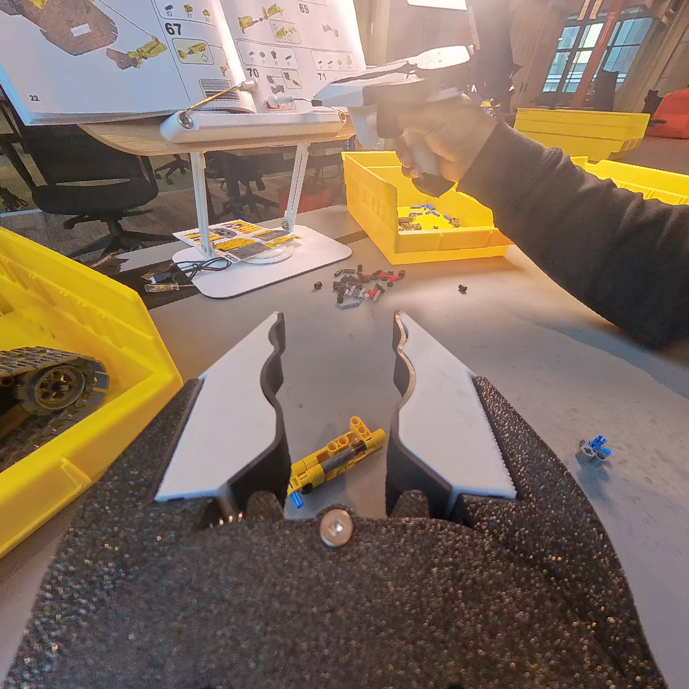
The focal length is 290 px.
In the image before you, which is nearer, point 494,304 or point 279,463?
point 279,463

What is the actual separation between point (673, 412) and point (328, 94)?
0.424m

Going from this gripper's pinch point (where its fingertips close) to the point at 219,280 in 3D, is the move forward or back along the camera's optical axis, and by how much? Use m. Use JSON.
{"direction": "forward", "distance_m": 0.212}

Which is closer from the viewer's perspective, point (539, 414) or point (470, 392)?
point (470, 392)

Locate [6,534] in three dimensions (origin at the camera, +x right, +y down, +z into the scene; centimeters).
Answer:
(-15.2, 8.5, 13.0)

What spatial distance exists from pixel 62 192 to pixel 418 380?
7.111ft

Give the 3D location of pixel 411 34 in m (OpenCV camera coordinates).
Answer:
(0.119, -0.554, 0.518)

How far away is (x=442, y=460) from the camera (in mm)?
68

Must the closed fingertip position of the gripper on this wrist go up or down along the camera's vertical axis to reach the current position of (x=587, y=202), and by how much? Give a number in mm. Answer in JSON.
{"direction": "up", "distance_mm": 116}

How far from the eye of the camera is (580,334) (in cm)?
30.5

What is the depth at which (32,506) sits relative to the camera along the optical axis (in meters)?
0.135

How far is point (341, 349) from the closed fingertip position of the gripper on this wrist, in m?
0.127

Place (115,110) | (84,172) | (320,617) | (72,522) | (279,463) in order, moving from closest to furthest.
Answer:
(320,617) < (279,463) < (72,522) < (115,110) < (84,172)

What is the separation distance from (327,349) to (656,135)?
3513 mm

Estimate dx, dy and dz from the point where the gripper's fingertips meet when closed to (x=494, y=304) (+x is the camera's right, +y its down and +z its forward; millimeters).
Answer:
(179, -33, 193)

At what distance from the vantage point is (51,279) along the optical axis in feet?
0.663

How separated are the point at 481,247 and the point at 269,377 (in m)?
0.414

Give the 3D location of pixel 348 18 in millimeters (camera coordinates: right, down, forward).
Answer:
(5, -399, 354)

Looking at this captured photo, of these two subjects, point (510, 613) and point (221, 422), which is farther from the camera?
point (221, 422)

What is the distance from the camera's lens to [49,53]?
193mm

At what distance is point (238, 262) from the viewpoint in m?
0.403

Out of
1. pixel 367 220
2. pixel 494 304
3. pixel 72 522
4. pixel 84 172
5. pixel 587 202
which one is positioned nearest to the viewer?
pixel 72 522

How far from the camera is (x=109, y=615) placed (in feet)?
0.140

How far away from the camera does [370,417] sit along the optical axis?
220 millimetres

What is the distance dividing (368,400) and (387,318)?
0.380 feet

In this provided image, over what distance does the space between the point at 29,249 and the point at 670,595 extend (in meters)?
0.424

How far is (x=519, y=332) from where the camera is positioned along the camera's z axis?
305 millimetres
